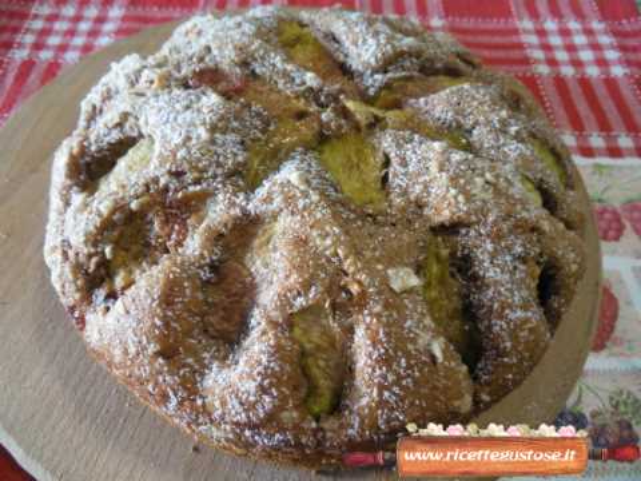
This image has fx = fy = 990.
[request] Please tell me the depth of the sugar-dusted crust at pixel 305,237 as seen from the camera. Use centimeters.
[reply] 41.9 centimeters
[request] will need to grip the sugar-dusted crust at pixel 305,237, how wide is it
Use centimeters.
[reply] 23.5 centimeters
